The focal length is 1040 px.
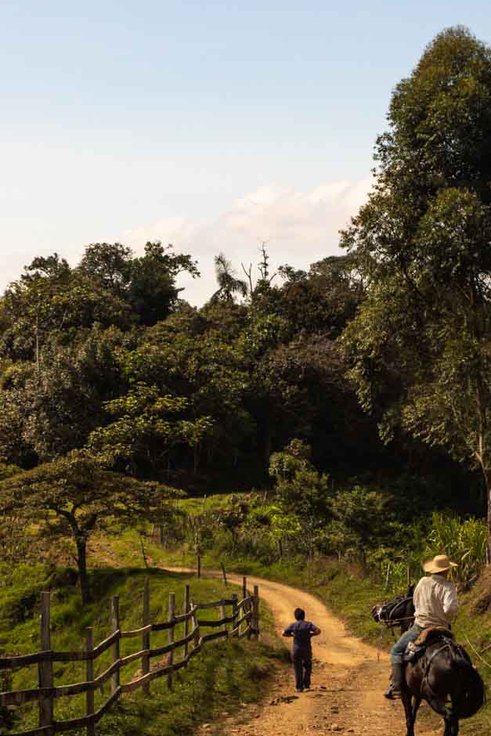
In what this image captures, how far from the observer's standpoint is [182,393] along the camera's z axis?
164 feet

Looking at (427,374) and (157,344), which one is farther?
(157,344)

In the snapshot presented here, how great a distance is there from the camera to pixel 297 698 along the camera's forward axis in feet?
56.5

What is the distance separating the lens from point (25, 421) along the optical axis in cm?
4797

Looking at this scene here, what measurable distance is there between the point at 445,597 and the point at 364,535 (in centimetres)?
2436

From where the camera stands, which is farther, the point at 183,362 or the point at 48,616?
the point at 183,362

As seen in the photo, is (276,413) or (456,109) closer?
(456,109)

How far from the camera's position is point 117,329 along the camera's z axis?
53.4 meters

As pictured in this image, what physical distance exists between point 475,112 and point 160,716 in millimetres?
19418

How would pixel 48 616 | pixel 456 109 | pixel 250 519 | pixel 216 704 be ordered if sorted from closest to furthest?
pixel 48 616, pixel 216 704, pixel 456 109, pixel 250 519

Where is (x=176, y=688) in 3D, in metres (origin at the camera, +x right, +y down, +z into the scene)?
(-1.06, 4.98, 16.32)

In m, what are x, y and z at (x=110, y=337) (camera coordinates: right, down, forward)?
(-6.53, -1.46, 51.01)

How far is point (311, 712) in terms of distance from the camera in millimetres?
15758

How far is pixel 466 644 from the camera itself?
64.6ft

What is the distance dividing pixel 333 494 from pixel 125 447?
954 centimetres

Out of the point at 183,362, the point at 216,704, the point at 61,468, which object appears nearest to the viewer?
the point at 216,704

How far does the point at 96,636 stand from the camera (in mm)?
29887

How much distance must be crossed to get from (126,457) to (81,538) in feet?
42.3

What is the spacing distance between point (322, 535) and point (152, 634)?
374 inches

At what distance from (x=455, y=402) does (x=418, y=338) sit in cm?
219

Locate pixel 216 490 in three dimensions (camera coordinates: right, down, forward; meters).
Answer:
(-1.32, 5.65, 48.34)

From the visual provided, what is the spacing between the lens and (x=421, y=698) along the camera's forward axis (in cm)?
1208

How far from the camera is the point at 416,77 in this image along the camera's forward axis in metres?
29.3
